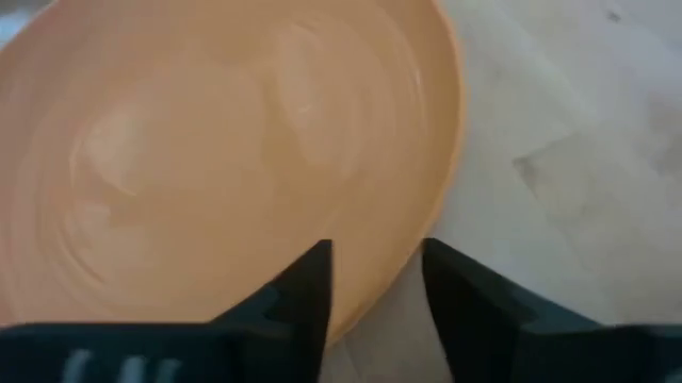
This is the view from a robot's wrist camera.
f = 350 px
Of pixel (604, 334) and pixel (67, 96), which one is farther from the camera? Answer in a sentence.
Pixel (67, 96) sits farther back.
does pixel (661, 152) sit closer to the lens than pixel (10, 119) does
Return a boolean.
true
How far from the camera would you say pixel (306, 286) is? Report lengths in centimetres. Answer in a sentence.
I'd say 7.2 centimeters.
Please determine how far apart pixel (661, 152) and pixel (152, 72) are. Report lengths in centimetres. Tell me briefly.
Looks like 23.5 centimeters.
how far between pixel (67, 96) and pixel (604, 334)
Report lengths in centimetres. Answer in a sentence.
It comes to 24.0 centimeters.
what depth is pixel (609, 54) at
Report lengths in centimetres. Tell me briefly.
15.1 centimeters, roughly.
